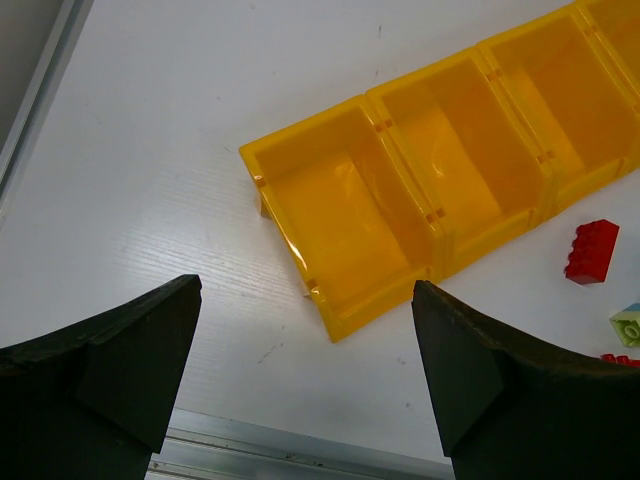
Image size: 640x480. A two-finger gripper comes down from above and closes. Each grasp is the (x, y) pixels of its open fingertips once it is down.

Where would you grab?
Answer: [[566, 284], [595, 218]]

